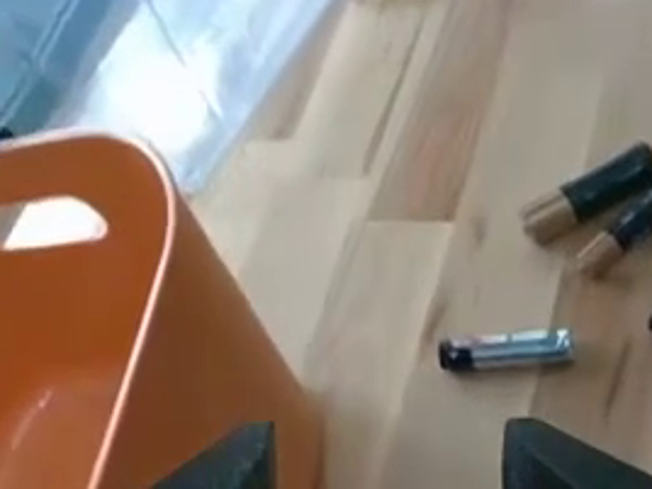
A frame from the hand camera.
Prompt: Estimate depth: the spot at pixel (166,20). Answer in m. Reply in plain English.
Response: Seen from the camera, the spot at pixel (166,20) lies at a depth of 0.340 meters.

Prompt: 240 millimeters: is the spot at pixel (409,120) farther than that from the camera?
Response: Yes.

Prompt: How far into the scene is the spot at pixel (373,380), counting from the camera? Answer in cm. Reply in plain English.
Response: The camera is separated from the spot at pixel (373,380) by 28.1 centimeters.

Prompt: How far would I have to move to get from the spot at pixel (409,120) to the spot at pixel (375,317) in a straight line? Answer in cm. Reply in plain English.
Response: The vector from the spot at pixel (409,120) to the spot at pixel (375,317) has a length of 9.7 centimeters.

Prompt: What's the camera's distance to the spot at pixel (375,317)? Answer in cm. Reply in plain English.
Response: Seen from the camera, the spot at pixel (375,317) lies at a depth of 29.6 centimeters.

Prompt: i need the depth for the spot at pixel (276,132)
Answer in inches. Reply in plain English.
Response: The z-distance from the camera to the spot at pixel (276,132) is 15.0 inches.

